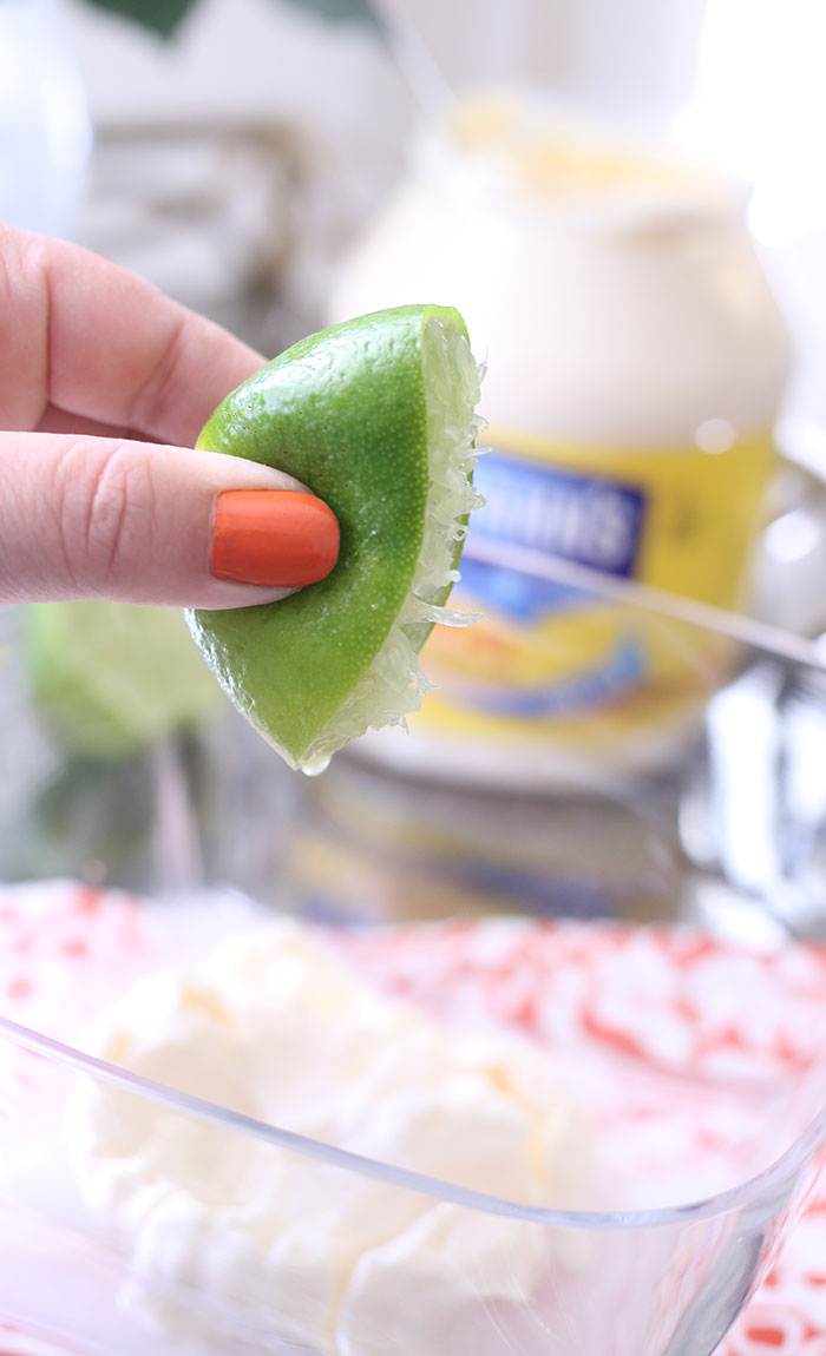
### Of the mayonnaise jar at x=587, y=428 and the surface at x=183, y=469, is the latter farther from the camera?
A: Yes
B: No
B

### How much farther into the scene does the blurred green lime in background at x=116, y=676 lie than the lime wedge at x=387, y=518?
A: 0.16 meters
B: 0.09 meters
A

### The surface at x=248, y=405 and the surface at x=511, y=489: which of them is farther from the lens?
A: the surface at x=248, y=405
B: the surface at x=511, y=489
B

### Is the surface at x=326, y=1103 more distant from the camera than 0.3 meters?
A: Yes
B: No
A

